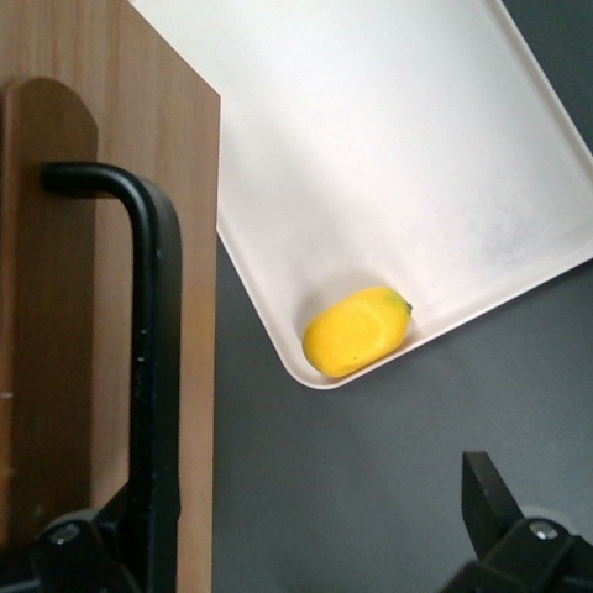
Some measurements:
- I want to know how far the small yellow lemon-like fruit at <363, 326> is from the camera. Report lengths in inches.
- That's 12.9 inches.
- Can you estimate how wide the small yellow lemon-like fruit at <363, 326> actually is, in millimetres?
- Approximately 47 millimetres.
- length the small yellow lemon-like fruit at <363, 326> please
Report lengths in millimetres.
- About 82 millimetres.
